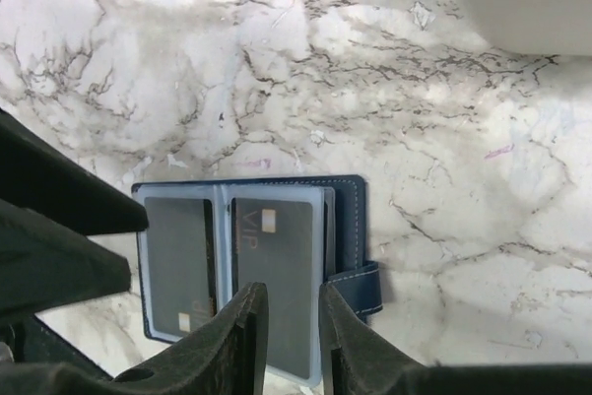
Q: how far do the fingers have to go forward to get to the black VIP credit card at (274, 222)
[centimetres]
A: I'd say 5.7 cm.
Q: How much lateral travel brings the tool tip in line with the black VIP credit card at (274, 222) (centimetres)?
A: 1.0 cm to the left, approximately.
